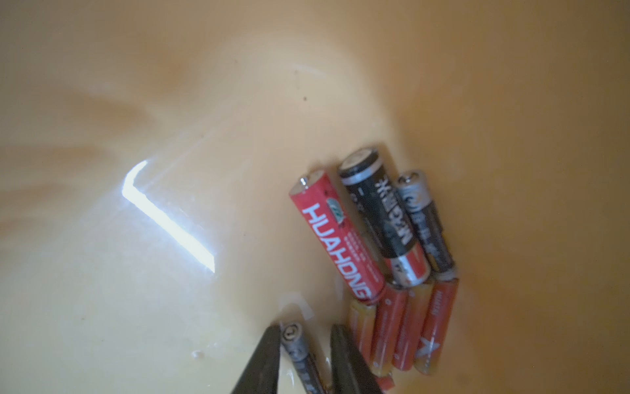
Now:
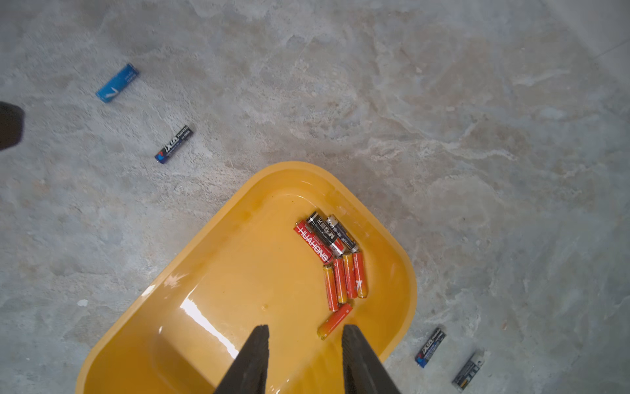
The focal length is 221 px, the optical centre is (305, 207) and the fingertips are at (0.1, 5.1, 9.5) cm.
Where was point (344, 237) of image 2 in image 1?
[434, 243]
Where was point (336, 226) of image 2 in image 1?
[425, 209]
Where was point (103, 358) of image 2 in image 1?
out of view
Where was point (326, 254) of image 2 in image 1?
[370, 285]
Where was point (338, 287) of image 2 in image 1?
[378, 346]
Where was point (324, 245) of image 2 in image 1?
[371, 259]
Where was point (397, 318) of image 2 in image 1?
out of view
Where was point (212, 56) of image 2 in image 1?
out of view
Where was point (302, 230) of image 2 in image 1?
[315, 210]
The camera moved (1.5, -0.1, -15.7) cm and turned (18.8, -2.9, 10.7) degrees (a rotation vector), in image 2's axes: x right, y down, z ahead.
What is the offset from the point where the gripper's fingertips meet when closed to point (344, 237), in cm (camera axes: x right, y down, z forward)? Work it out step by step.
Match in image 1: (434, 243)
Lens distortion: small
Without the rotation = (434, 243) rotated by (-18.8, 2.9, -10.7) degrees = (476, 296)
Parallax in x = 476 - 344 = 132 px
Pixels from centre = 476 - 305 = 171 px
Depth = (focal length · move right - pixels from centre · move ahead) / parallax = (221 · 1.5 - 171 · (-15.7)) / 132 = (331.5 - (-2684.7)) / 132 = 3016.2 / 132 = 22.8 cm
Right of the camera ≈ 4.0 cm
Down from the camera ≈ 2.9 cm
From the fingertips = (right, down, depth) - fingertips = (4.0, 2.9, 22.8) - (0.1, 5.1, 9.5) = (3.9, -2.2, 13.3) cm
Would the fingertips close on that exact spot? no
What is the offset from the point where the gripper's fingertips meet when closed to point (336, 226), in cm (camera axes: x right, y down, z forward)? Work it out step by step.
Match in image 1: (425, 209)
Lens distortion: small
Without the rotation = (425, 209) rotated by (-18.8, 2.9, -10.7) degrees = (451, 259)
Parallax in x = 451 - 336 = 115 px
Pixels from centre = 451 - 305 = 146 px
Depth = (focal length · move right - pixels from centre · move ahead) / parallax = (221 · 1.5 - 146 · (-15.7)) / 115 = (331.5 - (-2292.2)) / 115 = 2623.7 / 115 = 22.8 cm
Right of the camera ≈ 3.2 cm
Down from the camera ≈ 1.8 cm
From the fingertips = (right, down, depth) - fingertips = (3.2, 1.8, 22.8) - (0.1, 5.1, 9.5) = (3.1, -3.3, 13.3) cm
Would the fingertips close on that exact spot? no
